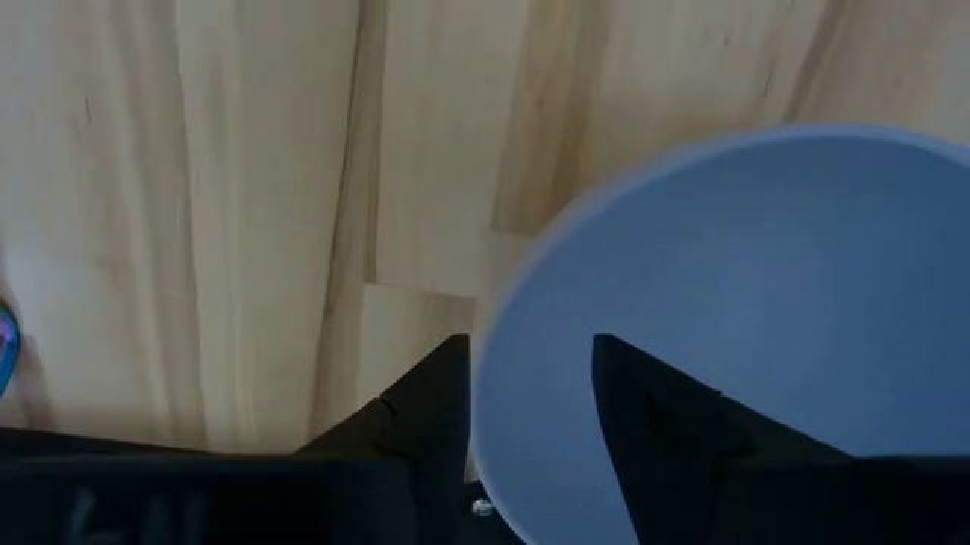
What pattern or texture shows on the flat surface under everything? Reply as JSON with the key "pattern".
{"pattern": "wood grain"}

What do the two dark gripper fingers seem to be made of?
They look like black plastic.

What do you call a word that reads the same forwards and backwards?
It's called a palindrome.

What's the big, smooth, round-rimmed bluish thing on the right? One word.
Bowl

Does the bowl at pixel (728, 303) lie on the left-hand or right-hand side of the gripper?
Right.

